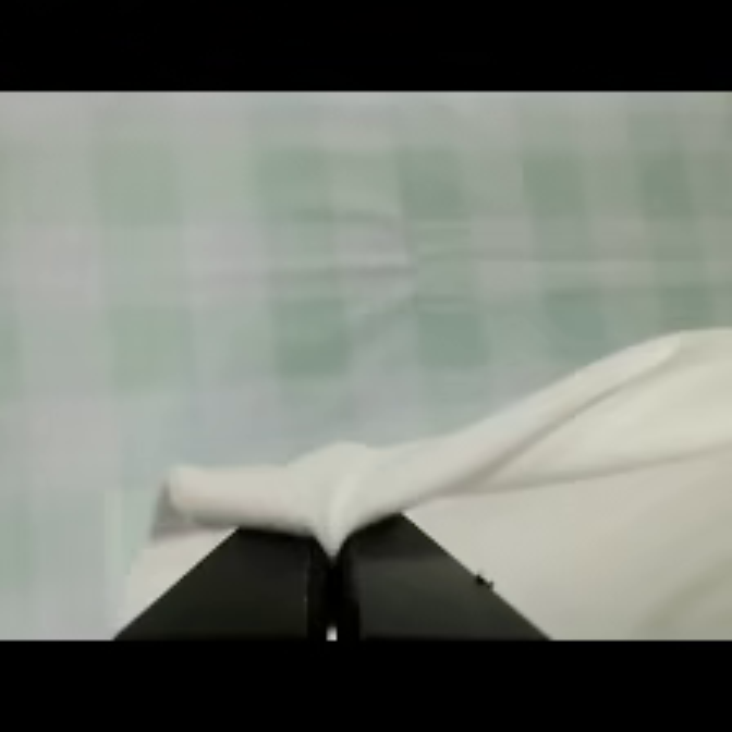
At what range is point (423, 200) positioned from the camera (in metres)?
0.419

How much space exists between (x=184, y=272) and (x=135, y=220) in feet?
0.109

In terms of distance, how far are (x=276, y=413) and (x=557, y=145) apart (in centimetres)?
22.6

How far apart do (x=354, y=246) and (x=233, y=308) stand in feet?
0.235

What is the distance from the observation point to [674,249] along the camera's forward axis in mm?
463

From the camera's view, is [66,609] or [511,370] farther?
[511,370]

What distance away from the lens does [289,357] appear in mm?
388

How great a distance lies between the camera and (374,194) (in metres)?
0.411

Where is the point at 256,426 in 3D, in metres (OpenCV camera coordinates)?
(-0.040, 0.023, 0.378)

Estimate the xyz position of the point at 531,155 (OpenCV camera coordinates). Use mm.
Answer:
(107, -126, 442)

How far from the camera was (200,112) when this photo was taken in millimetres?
388

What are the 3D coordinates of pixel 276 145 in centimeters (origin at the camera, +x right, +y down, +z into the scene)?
(-3.3, -11.8, 39.8)

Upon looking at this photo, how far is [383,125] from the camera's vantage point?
41.7 centimetres

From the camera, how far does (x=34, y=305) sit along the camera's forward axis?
0.354m

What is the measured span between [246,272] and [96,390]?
0.300ft

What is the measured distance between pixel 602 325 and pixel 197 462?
0.238 m

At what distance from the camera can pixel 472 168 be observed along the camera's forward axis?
429 millimetres

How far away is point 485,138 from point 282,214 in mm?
126

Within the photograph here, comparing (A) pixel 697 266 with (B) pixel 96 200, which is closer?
(B) pixel 96 200

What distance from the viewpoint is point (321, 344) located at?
39.4 cm

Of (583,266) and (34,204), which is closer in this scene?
(34,204)
